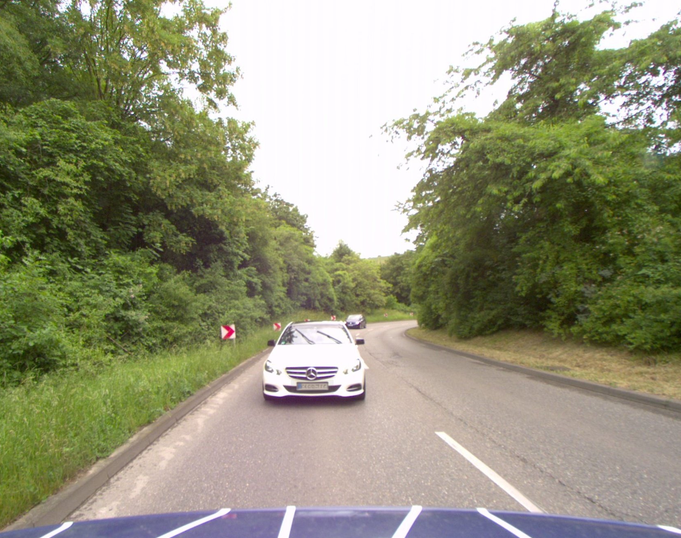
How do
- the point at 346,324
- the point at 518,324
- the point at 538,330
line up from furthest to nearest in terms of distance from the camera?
the point at 346,324 → the point at 518,324 → the point at 538,330

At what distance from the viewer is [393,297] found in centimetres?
6926

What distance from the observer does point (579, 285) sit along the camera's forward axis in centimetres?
1114

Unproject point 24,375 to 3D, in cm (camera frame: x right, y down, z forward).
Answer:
(-549, 180, 557)

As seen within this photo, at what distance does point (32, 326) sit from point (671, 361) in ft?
42.8

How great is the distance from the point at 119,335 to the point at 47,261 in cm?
235

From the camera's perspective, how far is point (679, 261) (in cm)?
993

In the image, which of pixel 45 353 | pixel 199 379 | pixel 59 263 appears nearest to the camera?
pixel 45 353

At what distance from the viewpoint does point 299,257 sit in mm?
36313

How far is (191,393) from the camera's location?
6560 mm

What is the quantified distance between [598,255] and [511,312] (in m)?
5.22

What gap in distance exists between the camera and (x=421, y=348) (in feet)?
59.2

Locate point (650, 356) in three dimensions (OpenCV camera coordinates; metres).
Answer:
(6.79, 2.03, 9.13)

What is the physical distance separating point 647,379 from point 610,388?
1.24 m

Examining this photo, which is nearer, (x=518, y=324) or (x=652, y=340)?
(x=652, y=340)

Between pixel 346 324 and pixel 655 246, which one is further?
pixel 346 324

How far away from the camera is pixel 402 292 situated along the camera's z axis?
80467mm

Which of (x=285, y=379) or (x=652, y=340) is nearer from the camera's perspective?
(x=285, y=379)

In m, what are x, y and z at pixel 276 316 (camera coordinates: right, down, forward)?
(-5.34, 3.84, 29.30)

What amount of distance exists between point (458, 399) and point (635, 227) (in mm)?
6879

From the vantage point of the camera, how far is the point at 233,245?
705 inches

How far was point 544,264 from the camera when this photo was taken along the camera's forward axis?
1202 centimetres

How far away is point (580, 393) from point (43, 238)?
11.8 metres
